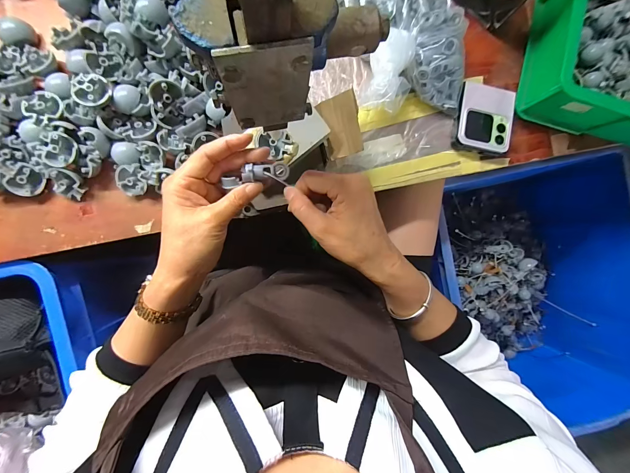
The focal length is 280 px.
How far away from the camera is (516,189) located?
0.79 metres

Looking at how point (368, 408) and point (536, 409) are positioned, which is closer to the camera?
point (368, 408)

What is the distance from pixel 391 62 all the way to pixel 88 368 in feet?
1.52

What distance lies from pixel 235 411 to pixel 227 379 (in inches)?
1.06

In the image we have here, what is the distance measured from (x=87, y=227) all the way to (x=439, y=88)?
481 millimetres

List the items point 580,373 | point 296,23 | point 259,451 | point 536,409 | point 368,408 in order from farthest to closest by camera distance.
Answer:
point 580,373, point 536,409, point 368,408, point 259,451, point 296,23

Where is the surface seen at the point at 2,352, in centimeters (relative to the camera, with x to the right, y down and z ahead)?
(-38.7, 14.3, 35.1)

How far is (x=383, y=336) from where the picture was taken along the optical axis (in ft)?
0.79

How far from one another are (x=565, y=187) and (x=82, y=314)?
3.346 ft

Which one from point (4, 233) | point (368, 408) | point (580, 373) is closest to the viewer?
point (368, 408)

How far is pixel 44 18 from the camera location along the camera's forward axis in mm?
360

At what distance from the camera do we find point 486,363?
0.31 meters

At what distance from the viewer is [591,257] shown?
683 millimetres

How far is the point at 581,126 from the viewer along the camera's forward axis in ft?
1.35

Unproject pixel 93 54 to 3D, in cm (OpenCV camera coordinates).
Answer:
(-25.4, -21.0, 32.7)

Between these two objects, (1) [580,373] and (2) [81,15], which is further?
(1) [580,373]

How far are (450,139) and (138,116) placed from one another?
1.343 feet

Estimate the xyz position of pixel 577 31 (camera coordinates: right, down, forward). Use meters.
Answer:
(0.320, -0.250, 0.346)

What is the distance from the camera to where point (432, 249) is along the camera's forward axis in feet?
1.64

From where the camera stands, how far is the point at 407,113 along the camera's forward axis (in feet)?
1.30

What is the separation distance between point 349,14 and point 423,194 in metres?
0.32

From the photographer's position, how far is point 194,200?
248 millimetres
